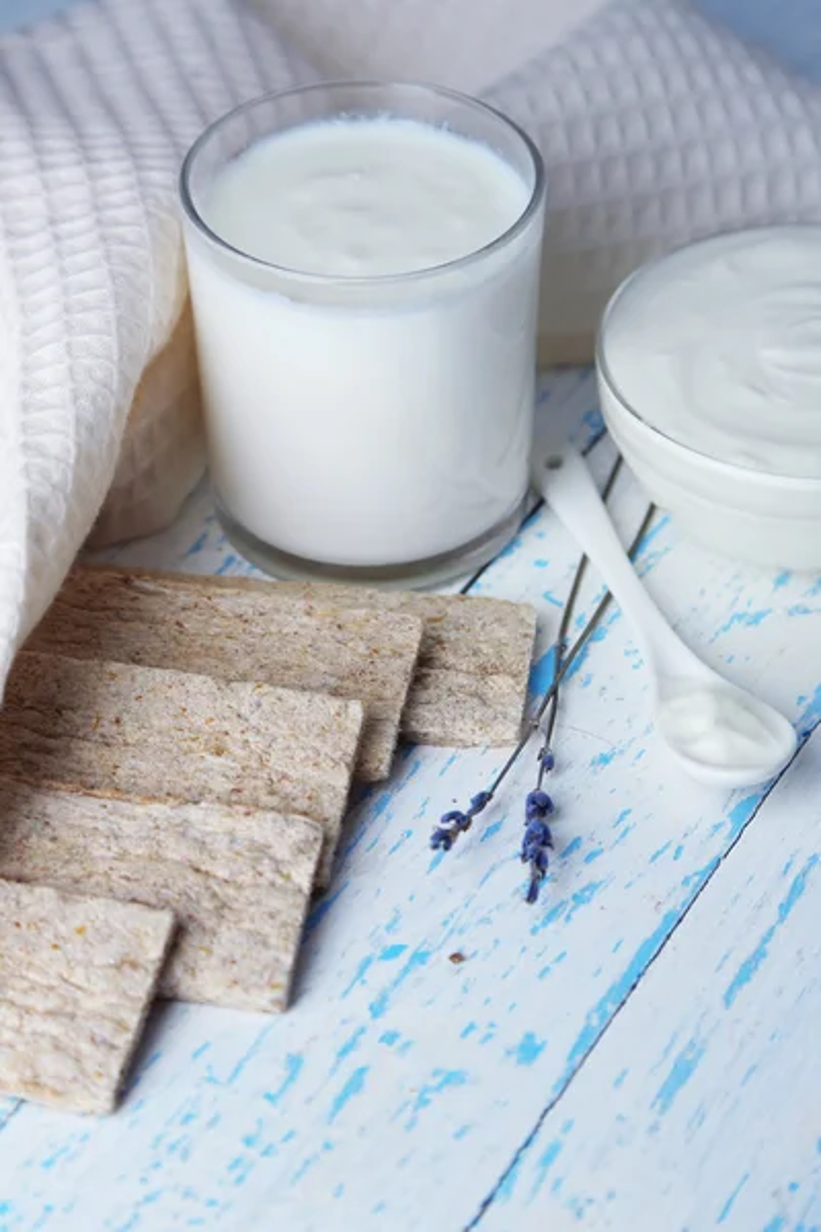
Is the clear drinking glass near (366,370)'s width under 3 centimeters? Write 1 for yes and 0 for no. 0
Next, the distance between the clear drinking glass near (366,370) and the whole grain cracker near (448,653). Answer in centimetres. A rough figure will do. 6
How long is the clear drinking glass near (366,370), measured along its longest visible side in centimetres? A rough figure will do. 11
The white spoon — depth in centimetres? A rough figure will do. 56
